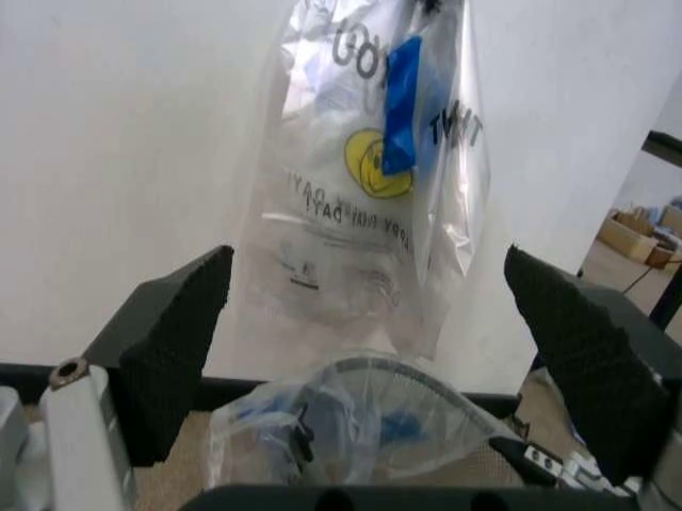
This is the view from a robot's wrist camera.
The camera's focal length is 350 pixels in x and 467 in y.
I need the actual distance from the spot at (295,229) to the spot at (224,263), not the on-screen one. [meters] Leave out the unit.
0.301
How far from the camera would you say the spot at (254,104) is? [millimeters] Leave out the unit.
420
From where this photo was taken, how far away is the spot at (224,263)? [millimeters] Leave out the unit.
117
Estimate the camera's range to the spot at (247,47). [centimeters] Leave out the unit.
39.7
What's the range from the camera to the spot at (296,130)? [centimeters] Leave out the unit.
39.6
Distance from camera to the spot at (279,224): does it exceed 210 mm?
Yep.
